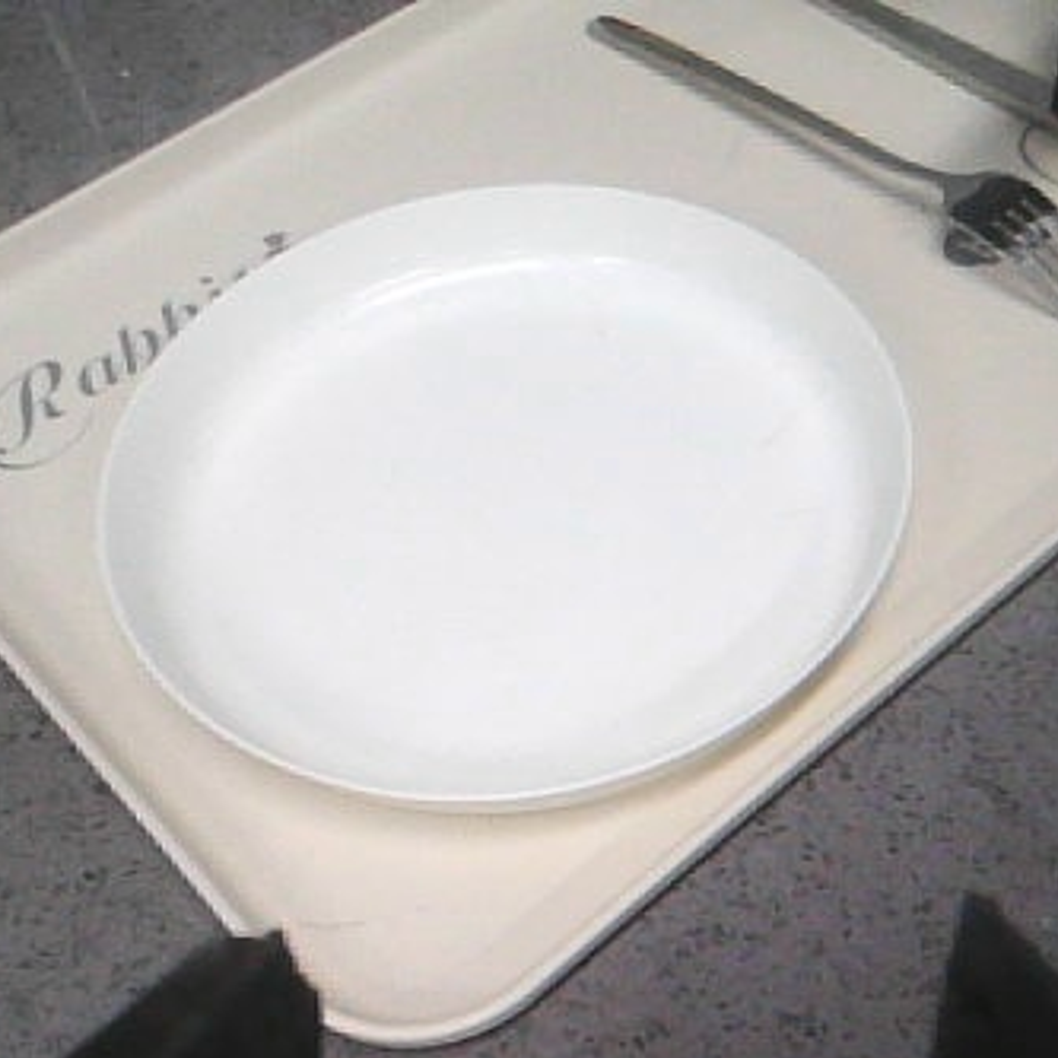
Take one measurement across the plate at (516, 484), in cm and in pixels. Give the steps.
Actual size ≈ 18.1 cm
Edges: (103, 497), (907, 497)
Apparent size = 907 - 103 = 804 px
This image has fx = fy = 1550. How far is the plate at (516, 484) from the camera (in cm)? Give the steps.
Distance from the camera = focal length * actual size / apparent size = 1550 * 18.1 / 804 = 34.9 cm
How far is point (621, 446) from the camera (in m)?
0.38
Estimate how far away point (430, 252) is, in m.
0.41
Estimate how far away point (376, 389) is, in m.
0.39
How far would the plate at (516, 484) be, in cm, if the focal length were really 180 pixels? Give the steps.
Distance from the camera = focal length * actual size / apparent size = 180 * 18.1 / 804 = 4.1 cm
